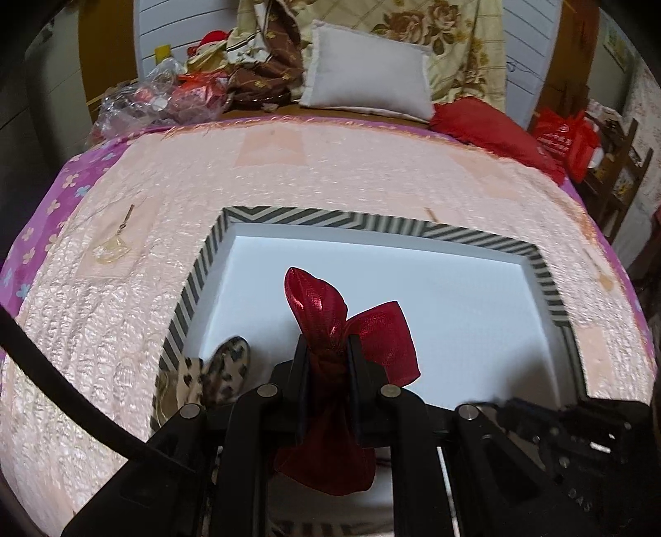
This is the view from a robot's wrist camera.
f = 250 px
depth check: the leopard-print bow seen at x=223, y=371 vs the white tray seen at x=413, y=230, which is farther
The white tray
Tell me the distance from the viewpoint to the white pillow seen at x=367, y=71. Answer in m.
0.56 m
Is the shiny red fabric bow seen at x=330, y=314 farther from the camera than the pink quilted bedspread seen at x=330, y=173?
No
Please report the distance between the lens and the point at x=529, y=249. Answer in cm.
22 cm
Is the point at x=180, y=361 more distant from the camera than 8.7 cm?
Yes
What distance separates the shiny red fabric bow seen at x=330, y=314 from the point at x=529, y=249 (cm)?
25 cm
